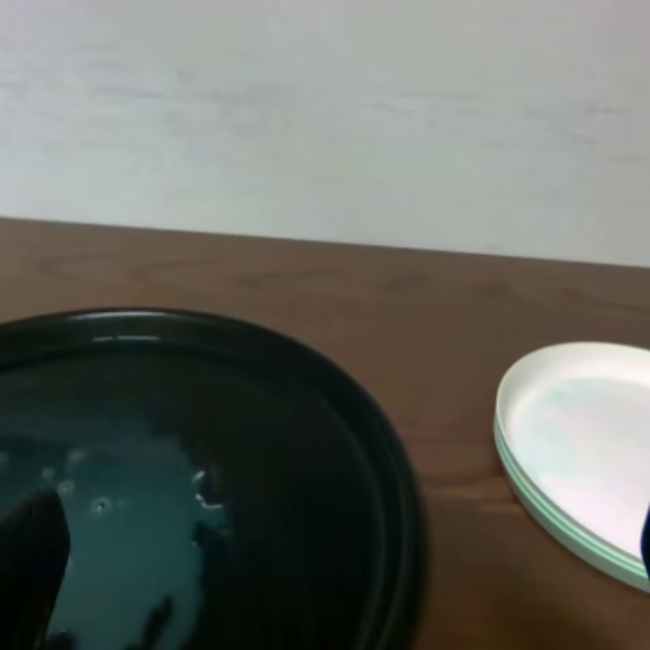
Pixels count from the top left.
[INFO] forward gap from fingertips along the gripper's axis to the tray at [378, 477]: 0.189 metres.
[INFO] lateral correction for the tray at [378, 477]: Right.
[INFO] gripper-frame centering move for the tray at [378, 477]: 0.017 metres to the right, 0.142 metres down.
